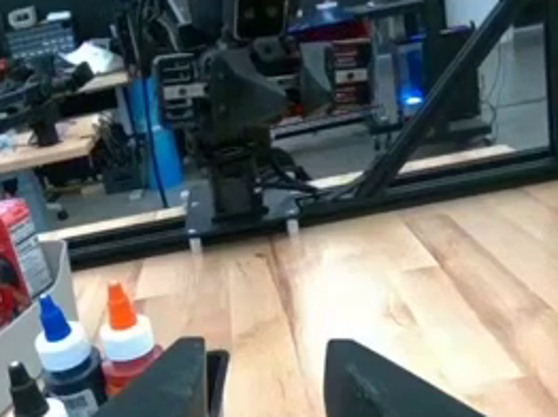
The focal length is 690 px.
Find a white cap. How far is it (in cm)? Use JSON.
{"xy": [126, 343], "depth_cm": 36.1}
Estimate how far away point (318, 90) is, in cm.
52.0
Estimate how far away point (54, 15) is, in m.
4.695
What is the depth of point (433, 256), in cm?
61.9
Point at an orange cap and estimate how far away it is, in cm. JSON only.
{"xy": [118, 301], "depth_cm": 36.4}
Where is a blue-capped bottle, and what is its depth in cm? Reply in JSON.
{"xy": [75, 377], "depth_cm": 37.1}
